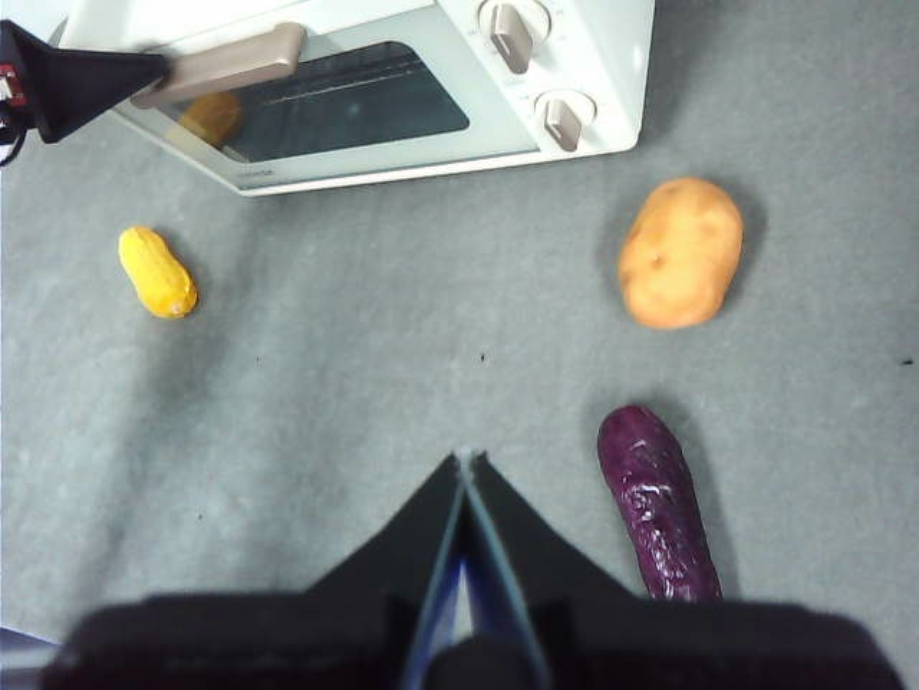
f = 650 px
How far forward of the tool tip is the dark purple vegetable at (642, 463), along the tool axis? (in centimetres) 18.2 cm
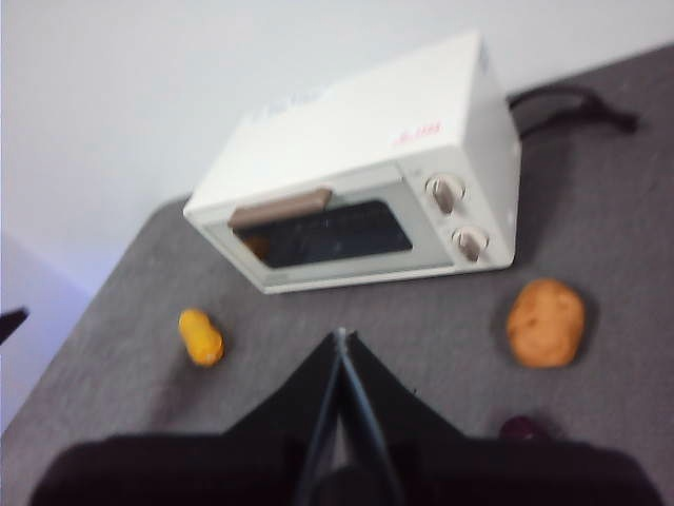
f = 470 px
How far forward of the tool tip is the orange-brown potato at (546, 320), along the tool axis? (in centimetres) 25.8 cm
